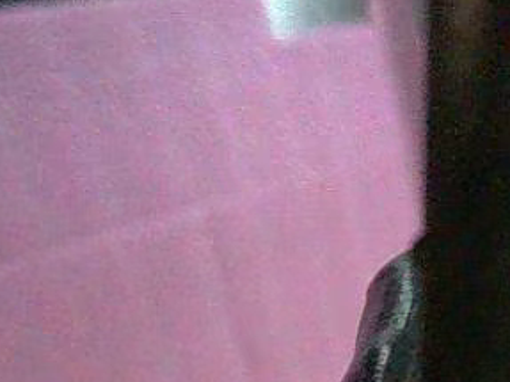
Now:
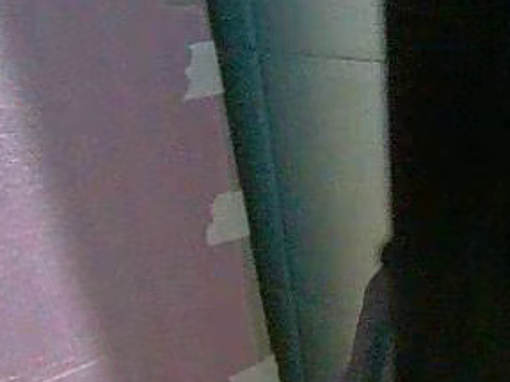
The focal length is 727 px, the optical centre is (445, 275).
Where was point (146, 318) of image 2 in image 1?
hidden
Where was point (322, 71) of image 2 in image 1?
out of view
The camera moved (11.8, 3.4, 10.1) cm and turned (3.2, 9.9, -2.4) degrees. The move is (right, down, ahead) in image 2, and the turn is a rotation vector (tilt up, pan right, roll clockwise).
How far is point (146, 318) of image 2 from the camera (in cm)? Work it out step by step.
Same point in image 1: hidden, so can't triangulate
Depth: about 49.5 cm
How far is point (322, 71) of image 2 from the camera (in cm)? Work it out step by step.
Same point in image 1: out of view, so can't triangulate
Depth: about 54.8 cm
